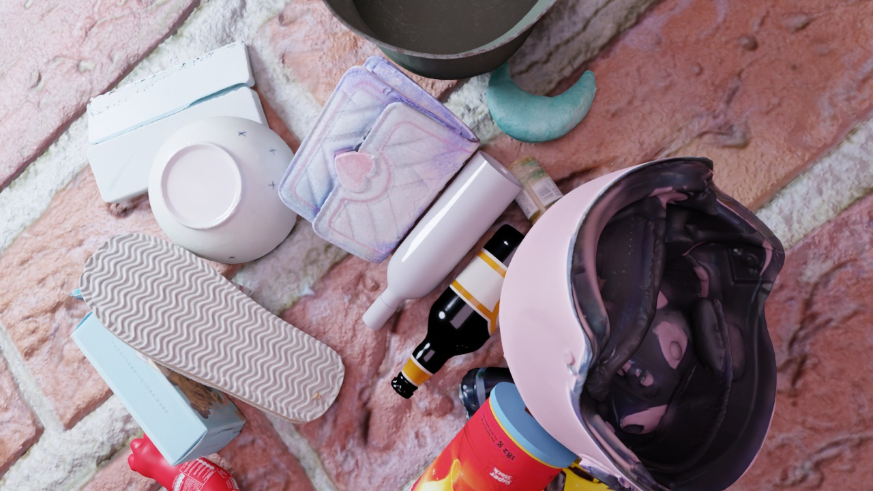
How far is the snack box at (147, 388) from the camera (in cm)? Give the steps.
Edges: (90, 311), (205, 456)
Actual size ≈ 18.2 cm
Size in pixels = √((205 - 90)² + (456 - 311)²) = 185 px
Focal length ≈ 630 px
Depth = focal length × actual size / size in pixels = 630 × 18.2 / 185 = 62.0 cm
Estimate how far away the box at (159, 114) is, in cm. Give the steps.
Edges: (88, 160), (256, 93)
Actual size ≈ 19.6 cm
Size in pixels = √((256 - 88)² + (160 - 93)²) = 181 px
Depth = focal length × actual size / size in pixels = 630 × 19.6 / 181 = 68.2 cm
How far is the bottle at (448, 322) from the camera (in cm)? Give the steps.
Edges: (523, 235), (392, 389)
Actual size ≈ 18.5 cm
Size in pixels = √((523 - 392)² + (389 - 235)²) = 202 px
Depth = focal length × actual size / size in pixels = 630 × 18.5 / 202 = 57.7 cm
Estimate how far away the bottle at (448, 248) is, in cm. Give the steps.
Edges: (502, 166), (368, 327)
Actual size ≈ 19.4 cm
Size in pixels = √((502 - 368)² + (327 - 166)²) = 209 px
Depth = focal length × actual size / size in pixels = 630 × 19.4 / 209 = 58.5 cm
